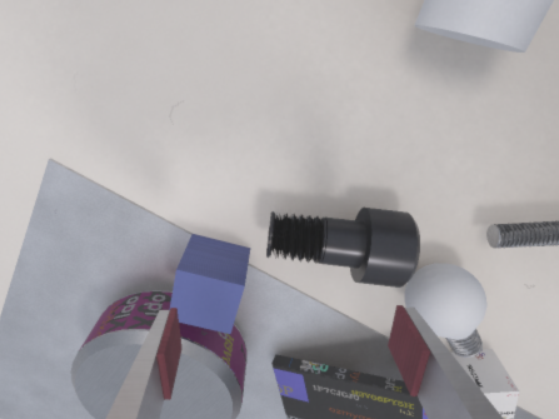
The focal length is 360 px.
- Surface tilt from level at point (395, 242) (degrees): 41°
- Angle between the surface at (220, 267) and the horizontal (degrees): 90°
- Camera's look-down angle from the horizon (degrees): 63°
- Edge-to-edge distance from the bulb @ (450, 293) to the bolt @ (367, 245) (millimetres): 9 mm
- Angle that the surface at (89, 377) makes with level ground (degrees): 0°
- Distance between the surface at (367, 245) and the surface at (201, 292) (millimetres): 68 mm
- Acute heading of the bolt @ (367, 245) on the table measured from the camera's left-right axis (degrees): 7°
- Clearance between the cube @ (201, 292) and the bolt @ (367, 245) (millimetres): 11 mm
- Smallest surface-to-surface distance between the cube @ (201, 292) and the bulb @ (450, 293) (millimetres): 71 mm
